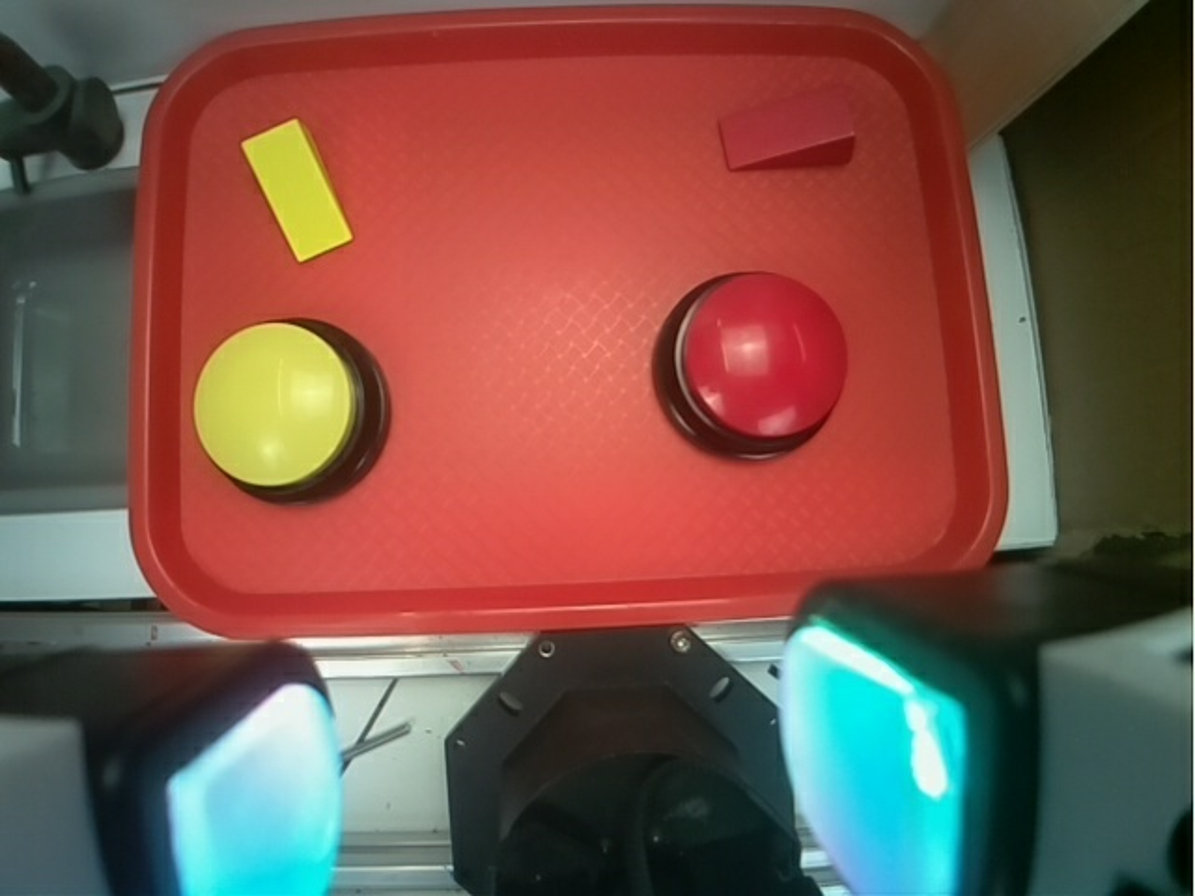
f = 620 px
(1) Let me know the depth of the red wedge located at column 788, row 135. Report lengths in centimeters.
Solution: Roughly 30.3 cm.
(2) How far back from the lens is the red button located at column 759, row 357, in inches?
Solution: Roughly 10.7 in.
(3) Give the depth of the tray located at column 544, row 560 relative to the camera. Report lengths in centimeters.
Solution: I'd estimate 29.5 cm.
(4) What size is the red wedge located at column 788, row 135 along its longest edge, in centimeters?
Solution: It measures roughly 6.4 cm.
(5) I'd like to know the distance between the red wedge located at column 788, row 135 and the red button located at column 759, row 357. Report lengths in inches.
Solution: ~4.9 in
